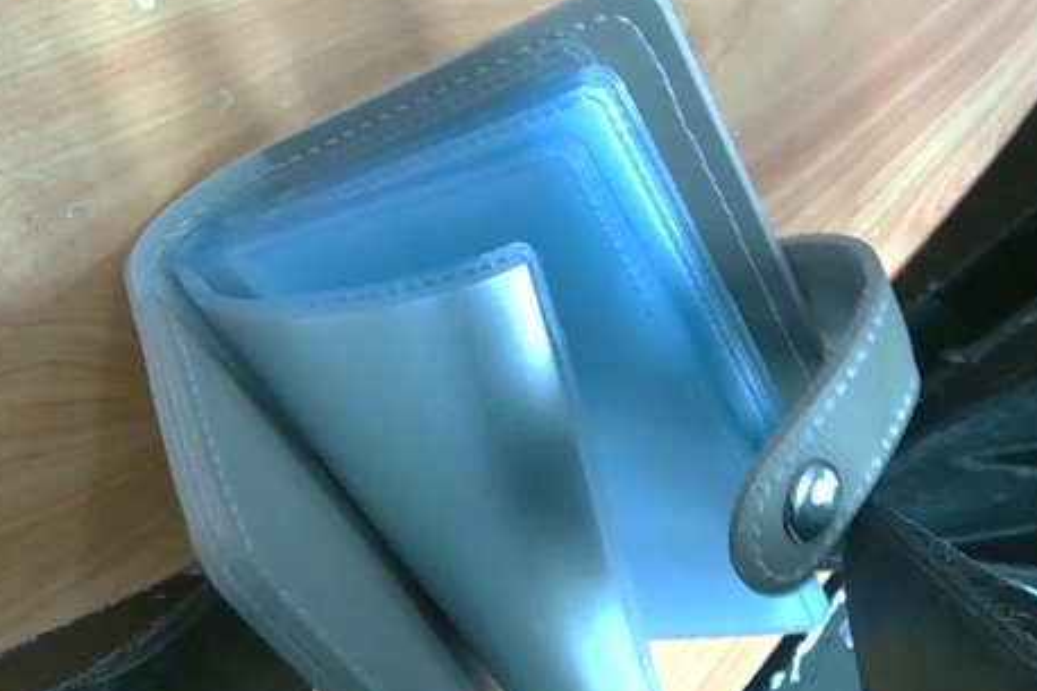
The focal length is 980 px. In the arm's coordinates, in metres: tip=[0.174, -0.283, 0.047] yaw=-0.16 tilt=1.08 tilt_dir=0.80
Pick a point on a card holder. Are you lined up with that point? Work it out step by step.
Card holder: pixel (519, 386)
Spot straight below the gripper: (590, 522)
Error right in the picture ~ -0.038 m
Error up in the picture ~ 0.024 m
Picture right, in the arm's axes = (cos(yaw), sin(yaw)) = (cos(-0.16), sin(-0.16)) = (0.987, -0.159)
Picture up, in the arm's axes = (-sin(yaw), cos(yaw)) = (0.159, 0.987)
Move = error right * picture right + error up * picture up = -0.038 * (0.987, -0.159) + 0.024 * (0.159, 0.987) = (-0.034, 0.030) m
Target = tip + move = (0.174, -0.283) + (-0.034, 0.030) = (0.140, -0.253) m
Length of the move = sqrt((-0.034)**2 + 0.030**2) = 0.045 m
Lined up (within 0.02 m)? 0.045 >= 0.02, so no
